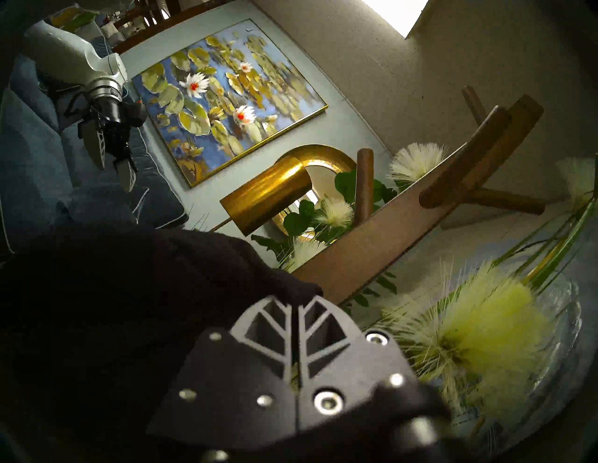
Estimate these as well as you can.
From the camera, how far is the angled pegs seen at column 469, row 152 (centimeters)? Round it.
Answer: around 23 centimeters
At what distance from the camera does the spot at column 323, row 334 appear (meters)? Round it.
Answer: around 0.09 meters
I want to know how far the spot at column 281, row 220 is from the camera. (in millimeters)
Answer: around 1449 millimeters
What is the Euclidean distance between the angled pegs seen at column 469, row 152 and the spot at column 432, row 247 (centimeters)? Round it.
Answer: around 139 centimeters
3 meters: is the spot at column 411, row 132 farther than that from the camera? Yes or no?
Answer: no
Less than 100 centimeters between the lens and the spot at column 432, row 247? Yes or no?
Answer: no
